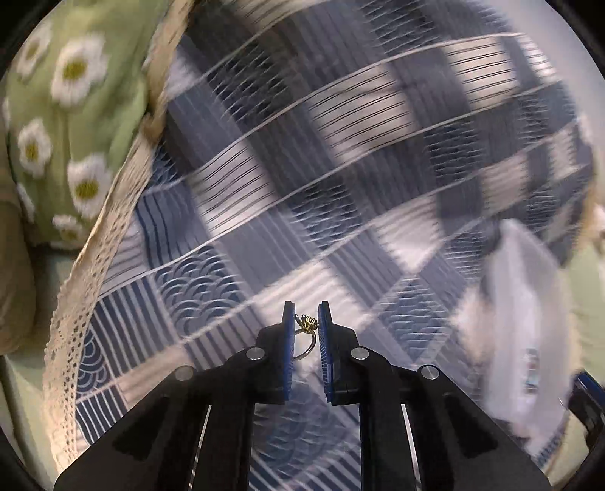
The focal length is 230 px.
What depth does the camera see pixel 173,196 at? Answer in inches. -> 7 in
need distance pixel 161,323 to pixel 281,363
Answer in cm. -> 14 cm
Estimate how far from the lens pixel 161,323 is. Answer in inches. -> 6 in
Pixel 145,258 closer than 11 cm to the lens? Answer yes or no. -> no
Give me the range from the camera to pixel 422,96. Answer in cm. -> 16 cm
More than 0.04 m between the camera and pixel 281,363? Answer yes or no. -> yes
